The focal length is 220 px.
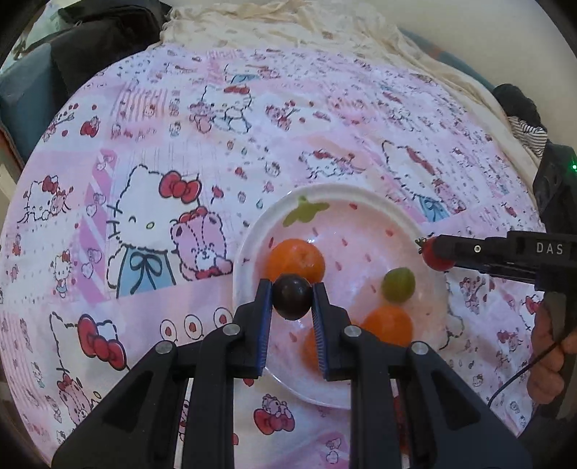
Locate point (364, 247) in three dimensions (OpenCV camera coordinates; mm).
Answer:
(75, 13, 212)

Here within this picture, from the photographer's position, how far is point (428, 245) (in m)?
0.15

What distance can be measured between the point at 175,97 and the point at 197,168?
16.0 cm

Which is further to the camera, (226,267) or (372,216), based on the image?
(372,216)

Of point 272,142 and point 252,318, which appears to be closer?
point 252,318

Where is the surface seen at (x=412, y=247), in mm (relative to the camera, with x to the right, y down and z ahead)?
(128, 14, 207)

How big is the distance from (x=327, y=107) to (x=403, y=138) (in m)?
0.13

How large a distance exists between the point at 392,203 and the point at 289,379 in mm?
189

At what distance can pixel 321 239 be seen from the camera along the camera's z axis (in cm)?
20.8

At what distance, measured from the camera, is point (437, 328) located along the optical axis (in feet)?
0.53

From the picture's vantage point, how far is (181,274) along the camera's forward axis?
0.15 m

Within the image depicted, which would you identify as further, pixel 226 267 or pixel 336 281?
pixel 336 281

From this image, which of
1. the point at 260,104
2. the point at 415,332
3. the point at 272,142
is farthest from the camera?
the point at 260,104

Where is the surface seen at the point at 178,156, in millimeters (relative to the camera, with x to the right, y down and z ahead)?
(-117, -81, 206)

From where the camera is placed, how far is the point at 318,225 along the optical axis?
209 millimetres

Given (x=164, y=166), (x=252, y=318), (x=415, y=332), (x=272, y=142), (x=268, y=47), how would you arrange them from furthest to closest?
1. (x=268, y=47)
2. (x=272, y=142)
3. (x=164, y=166)
4. (x=415, y=332)
5. (x=252, y=318)

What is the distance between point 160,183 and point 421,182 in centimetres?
31.5

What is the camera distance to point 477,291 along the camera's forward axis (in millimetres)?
202

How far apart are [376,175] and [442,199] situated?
110 millimetres

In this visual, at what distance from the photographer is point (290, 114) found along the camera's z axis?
0.936 feet

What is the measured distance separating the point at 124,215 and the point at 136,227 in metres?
0.02

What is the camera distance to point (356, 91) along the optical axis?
1.149 ft

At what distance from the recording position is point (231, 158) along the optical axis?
221 mm
